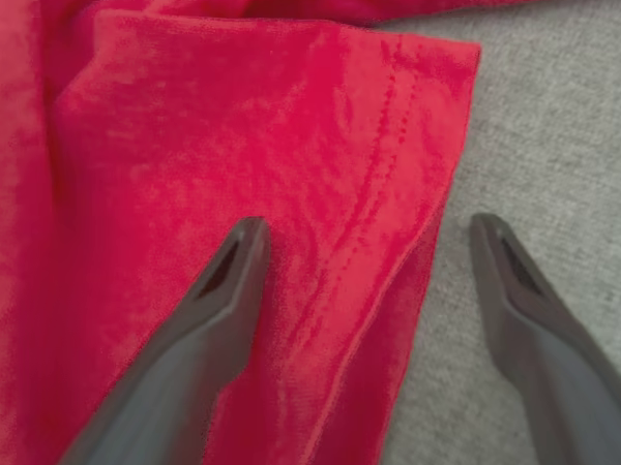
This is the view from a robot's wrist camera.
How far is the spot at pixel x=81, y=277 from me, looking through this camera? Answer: roughly 11.2 cm
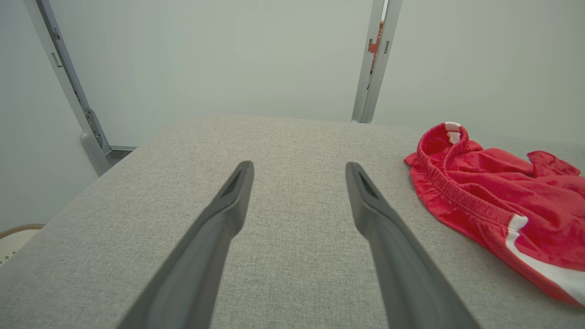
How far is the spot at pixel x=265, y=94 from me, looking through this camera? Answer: roughly 76.1 cm
